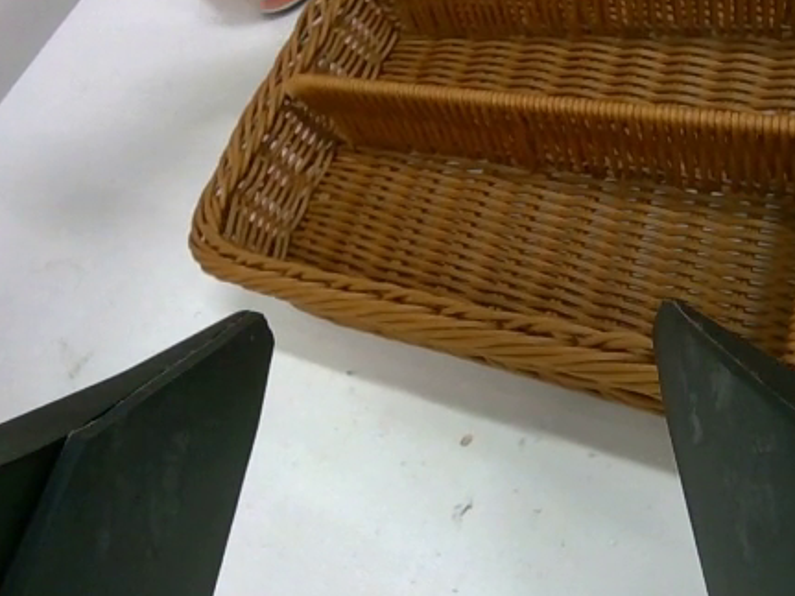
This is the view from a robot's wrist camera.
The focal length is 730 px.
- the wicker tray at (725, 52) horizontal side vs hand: right
